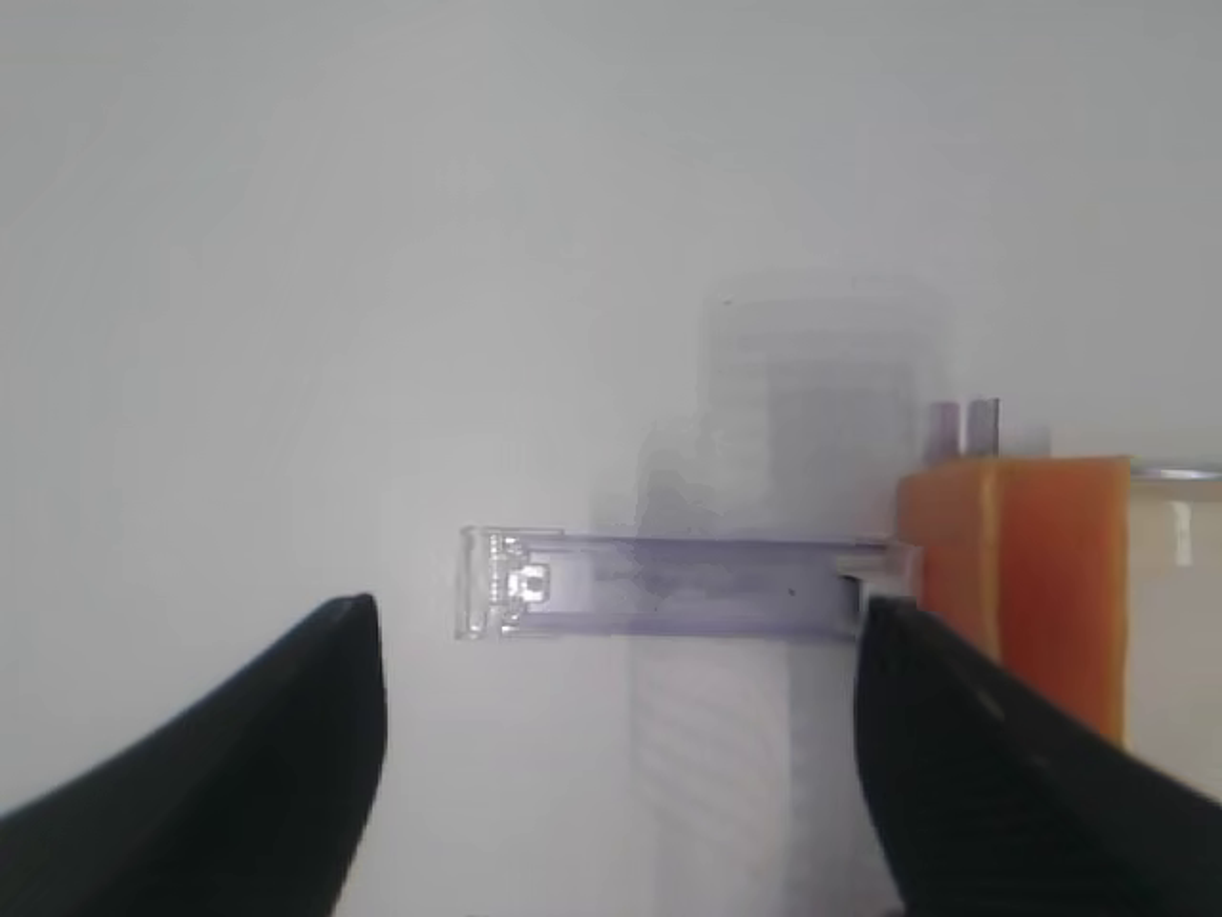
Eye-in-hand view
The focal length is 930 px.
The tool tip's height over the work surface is 21.3 cm.
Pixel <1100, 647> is 8.3 cm above the work surface.
